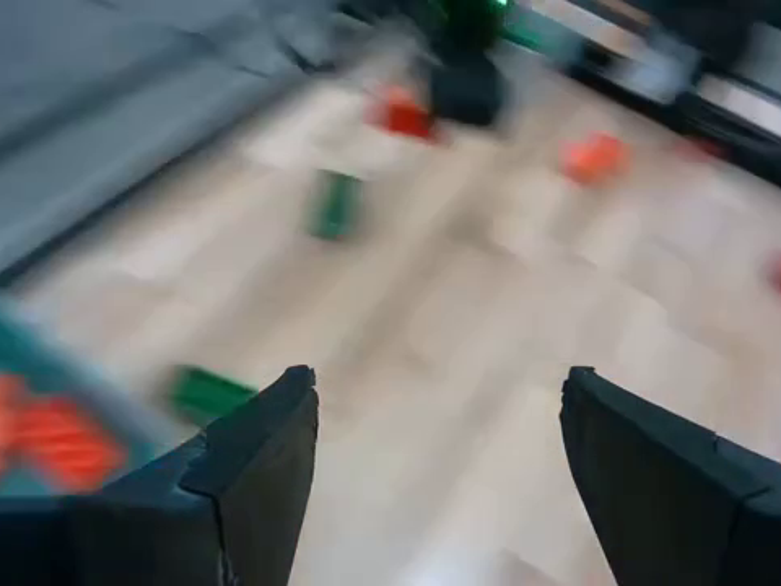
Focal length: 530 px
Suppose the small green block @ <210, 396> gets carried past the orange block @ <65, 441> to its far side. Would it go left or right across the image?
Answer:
left
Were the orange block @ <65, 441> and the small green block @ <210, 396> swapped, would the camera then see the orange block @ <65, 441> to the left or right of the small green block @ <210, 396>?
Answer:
right
